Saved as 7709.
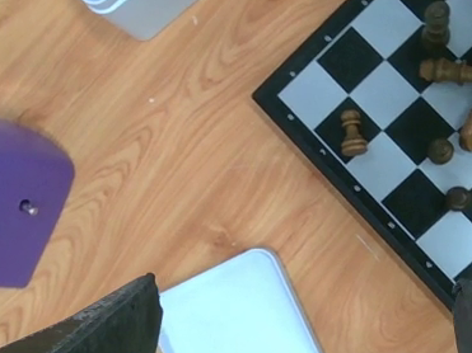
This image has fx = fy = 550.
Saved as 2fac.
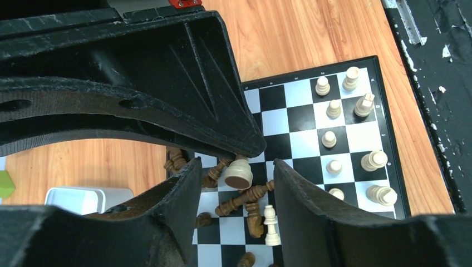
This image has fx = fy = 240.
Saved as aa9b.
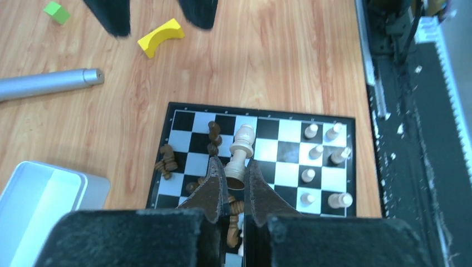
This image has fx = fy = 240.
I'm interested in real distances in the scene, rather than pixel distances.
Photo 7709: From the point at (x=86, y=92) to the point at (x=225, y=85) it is 0.108 m.
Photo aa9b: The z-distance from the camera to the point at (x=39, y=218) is 0.353 m.
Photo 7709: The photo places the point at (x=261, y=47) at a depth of 0.388 m.
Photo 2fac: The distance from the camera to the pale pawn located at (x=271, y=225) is 0.266 m.
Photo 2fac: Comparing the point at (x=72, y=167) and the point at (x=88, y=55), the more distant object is the point at (x=72, y=167).
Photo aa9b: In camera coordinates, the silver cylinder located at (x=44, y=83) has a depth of 0.389 m.
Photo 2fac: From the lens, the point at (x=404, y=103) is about 0.270 m away.
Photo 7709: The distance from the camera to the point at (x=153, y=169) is 0.405 m.
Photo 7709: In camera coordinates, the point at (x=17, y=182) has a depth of 0.380 m.
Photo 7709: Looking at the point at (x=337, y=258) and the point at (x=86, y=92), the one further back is the point at (x=86, y=92).
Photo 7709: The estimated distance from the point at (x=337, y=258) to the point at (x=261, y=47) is 0.153 m.
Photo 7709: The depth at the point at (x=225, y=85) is 0.393 m.
